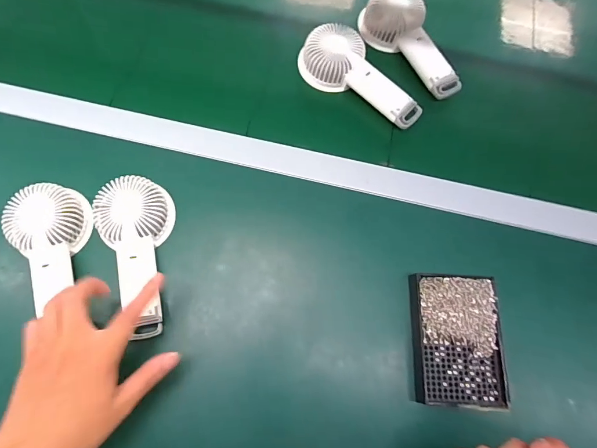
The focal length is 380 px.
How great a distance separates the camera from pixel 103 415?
298mm

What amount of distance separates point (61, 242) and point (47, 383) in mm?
162

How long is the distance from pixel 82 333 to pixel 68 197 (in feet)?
0.568

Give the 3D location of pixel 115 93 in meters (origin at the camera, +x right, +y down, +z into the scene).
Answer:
(-0.254, -0.181, 0.506)

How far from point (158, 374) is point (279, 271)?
15.96 inches

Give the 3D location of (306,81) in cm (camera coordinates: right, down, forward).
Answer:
(1.0, -19.8, 52.9)

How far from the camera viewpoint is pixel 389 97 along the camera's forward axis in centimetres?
50.2

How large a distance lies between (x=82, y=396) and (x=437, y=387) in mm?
343

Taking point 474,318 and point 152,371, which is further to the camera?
point 474,318

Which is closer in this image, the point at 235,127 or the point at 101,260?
the point at 101,260

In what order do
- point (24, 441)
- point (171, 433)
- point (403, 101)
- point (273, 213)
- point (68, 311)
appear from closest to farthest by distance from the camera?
point (24, 441), point (68, 311), point (171, 433), point (403, 101), point (273, 213)

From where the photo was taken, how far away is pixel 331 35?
50.3 cm

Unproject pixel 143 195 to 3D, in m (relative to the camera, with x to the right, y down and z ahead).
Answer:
(-0.177, -0.032, 0.417)

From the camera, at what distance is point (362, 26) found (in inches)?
22.06

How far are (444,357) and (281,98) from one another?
0.379 metres

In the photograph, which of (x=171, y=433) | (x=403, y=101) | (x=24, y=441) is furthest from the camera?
(x=403, y=101)

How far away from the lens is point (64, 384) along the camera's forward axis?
29.2 centimetres

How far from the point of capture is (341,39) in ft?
1.636

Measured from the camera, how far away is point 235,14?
1.944 feet

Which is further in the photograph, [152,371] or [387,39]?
[387,39]

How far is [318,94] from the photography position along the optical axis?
52.8 cm

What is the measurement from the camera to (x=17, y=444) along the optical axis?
267 mm

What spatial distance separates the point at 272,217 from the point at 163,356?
409 mm
